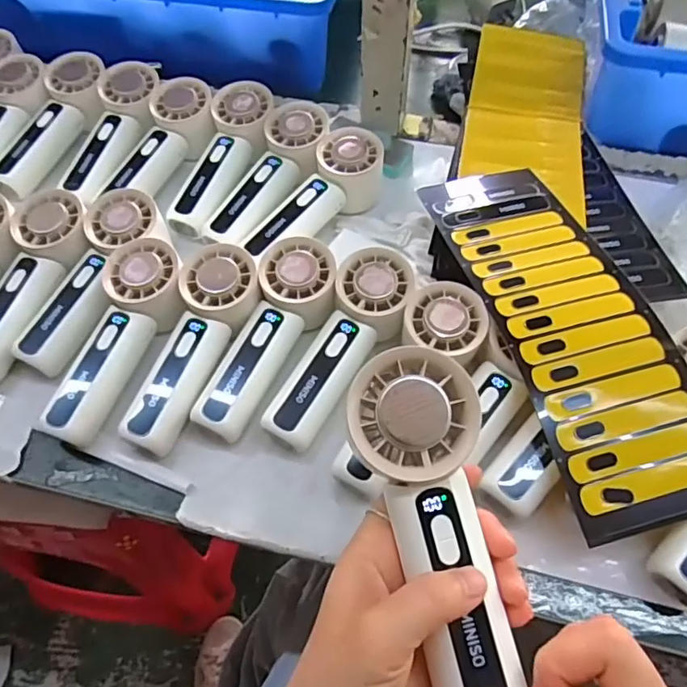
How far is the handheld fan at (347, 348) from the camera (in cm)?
40.1
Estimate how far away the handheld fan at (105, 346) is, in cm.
40.9
